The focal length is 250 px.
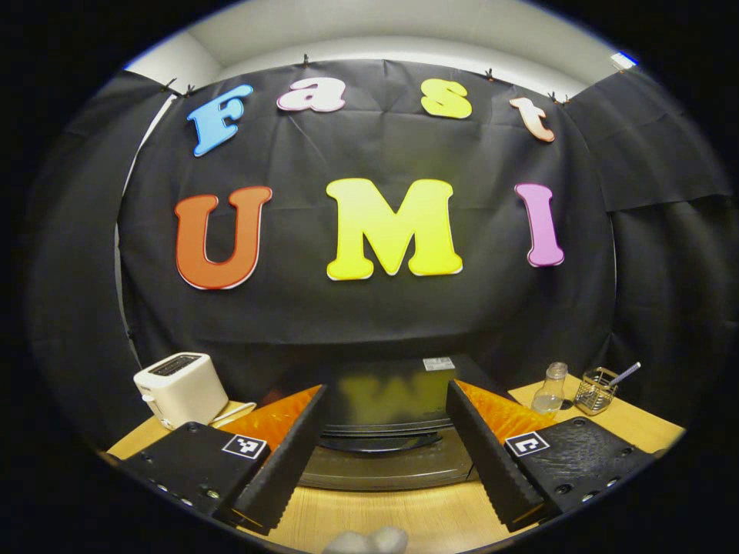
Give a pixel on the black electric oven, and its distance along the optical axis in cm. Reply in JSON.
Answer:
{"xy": [386, 400], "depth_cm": 27.3}

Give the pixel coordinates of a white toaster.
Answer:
[181,388]

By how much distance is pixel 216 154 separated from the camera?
58.5cm

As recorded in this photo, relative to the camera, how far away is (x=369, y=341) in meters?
0.585

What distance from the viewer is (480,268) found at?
0.617 metres

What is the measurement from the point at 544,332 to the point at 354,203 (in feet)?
2.411

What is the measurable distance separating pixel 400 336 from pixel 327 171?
0.540 metres

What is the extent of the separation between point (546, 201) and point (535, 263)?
0.257m

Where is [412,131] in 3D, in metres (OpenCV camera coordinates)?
(0.120, -0.513, 0.627)

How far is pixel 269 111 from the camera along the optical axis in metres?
0.605

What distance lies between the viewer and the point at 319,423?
4.59 inches

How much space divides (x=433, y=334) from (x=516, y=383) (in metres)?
0.381

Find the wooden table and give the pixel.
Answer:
[392,515]

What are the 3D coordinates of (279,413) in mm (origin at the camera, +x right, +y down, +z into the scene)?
(-47, 77, 100)

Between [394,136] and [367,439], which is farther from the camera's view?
[394,136]

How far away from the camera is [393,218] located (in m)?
0.624

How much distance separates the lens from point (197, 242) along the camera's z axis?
562mm

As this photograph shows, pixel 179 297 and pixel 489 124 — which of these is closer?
pixel 179 297

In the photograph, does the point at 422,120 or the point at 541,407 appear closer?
the point at 541,407

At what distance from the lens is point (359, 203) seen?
62.2 cm
